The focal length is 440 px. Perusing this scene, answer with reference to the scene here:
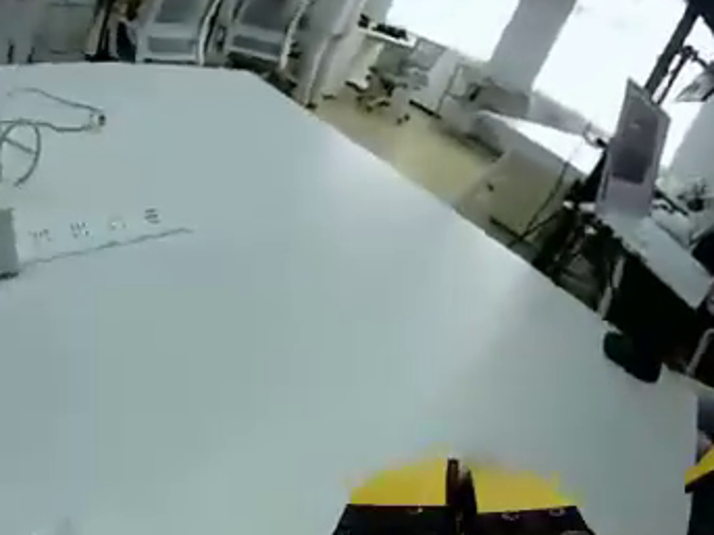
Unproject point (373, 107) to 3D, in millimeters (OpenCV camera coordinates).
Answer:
(128, -1692, 4472)

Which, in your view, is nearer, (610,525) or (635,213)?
(610,525)

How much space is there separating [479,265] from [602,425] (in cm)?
28.6

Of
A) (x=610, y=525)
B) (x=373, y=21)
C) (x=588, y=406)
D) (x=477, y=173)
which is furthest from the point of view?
(x=373, y=21)

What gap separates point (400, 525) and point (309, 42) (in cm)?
365.0

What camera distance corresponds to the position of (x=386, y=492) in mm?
94

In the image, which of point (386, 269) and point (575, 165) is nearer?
point (386, 269)

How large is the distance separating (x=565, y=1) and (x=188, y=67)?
4517 mm

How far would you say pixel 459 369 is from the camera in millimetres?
406

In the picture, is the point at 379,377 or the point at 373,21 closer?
the point at 379,377

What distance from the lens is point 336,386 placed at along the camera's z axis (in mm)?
343

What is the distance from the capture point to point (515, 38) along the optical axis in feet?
13.712

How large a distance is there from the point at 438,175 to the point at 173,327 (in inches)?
126.44

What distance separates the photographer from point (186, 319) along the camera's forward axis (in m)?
0.343

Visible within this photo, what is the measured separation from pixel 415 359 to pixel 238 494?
0.214 meters

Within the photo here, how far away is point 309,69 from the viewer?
3.319m

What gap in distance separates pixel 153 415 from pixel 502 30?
16.880 ft

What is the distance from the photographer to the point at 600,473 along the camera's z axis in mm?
335

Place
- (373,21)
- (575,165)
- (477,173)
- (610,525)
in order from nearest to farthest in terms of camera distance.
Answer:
(610,525)
(575,165)
(477,173)
(373,21)

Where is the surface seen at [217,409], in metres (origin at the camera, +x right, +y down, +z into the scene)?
(-0.101, 0.097, 0.287)

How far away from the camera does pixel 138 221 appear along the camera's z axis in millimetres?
418

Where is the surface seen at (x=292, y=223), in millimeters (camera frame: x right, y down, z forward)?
(-78, -51, 520)

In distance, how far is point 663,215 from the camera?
5.722ft
